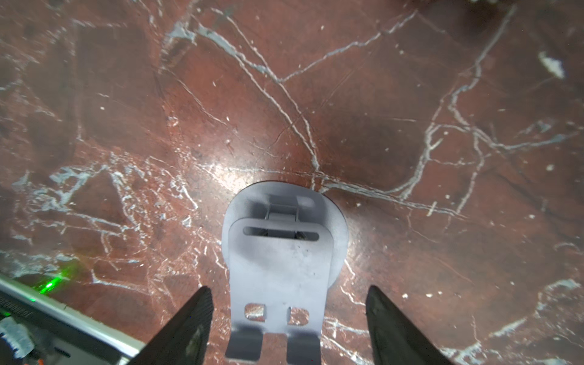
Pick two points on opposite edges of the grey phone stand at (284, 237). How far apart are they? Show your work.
True span ≈ 9.3 cm
Endpoints: (275, 333), (290, 184)
Span in the image = √((290 − 275)² + (333 − 184)²) = 150 px
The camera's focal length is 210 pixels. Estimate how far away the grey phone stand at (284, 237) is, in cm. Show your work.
Depth = focal length × true span ÷ span in the image = 210 × 9.3 ÷ 150 = 13.0 cm
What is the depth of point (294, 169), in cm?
12.2
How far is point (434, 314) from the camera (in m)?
0.141
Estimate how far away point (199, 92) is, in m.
0.114
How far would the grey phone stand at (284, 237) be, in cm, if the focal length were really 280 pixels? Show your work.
Depth = focal length × true span ÷ span in the image = 280 × 9.3 ÷ 150 = 17.4 cm
